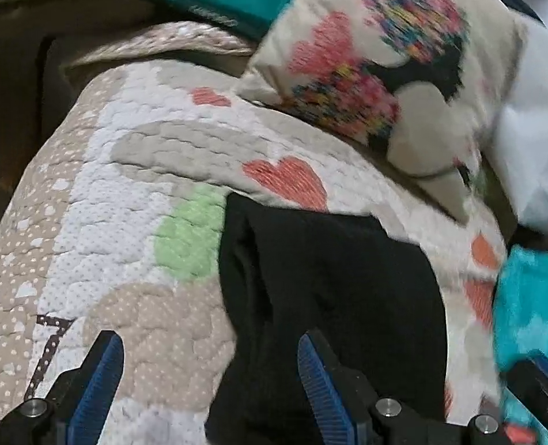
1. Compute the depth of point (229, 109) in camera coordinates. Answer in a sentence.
From the viewpoint of this photo, point (229, 109) is 0.361 m away.
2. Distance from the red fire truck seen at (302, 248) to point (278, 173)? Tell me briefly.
I can't spot any red fire truck.
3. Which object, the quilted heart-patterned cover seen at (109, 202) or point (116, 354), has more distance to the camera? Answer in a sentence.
As for the quilted heart-patterned cover seen at (109, 202) and point (116, 354), the farther away is the quilted heart-patterned cover seen at (109, 202).
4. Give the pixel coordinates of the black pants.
(328, 311)
